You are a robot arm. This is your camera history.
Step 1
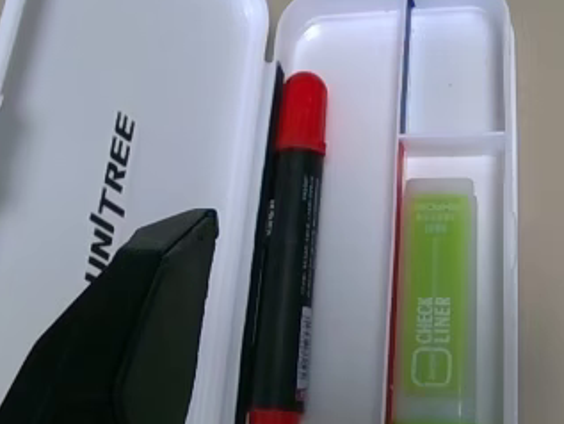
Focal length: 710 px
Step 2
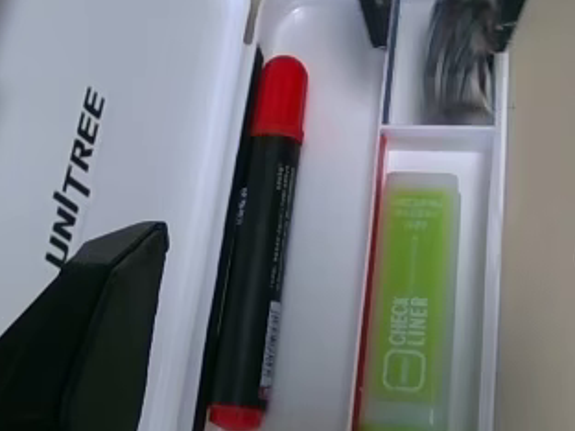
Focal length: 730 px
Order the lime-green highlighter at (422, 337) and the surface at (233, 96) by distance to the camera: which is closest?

lime-green highlighter at (422, 337)

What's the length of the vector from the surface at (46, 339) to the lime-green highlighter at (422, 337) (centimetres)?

14

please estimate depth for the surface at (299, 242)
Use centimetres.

24

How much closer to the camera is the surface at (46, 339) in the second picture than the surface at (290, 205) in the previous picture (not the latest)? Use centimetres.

15

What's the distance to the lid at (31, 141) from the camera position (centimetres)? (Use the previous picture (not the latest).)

20

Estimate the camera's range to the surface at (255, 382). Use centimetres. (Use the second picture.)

22

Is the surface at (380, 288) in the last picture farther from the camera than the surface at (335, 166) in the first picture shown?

No.

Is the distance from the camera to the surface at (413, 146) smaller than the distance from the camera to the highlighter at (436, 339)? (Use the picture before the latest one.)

No.

